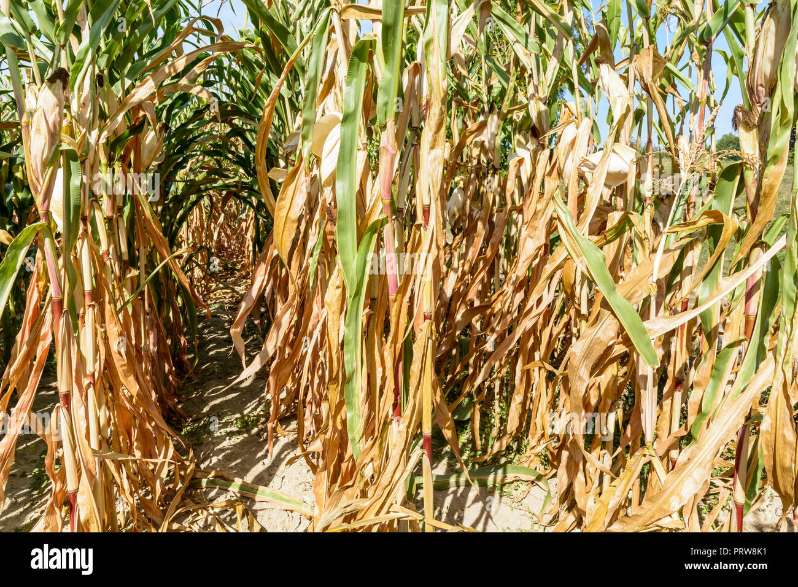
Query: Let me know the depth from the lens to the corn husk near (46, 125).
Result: ~119.5 cm
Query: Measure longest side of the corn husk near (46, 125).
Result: ~24.0 cm
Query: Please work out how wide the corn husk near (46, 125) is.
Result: ~5.2 cm
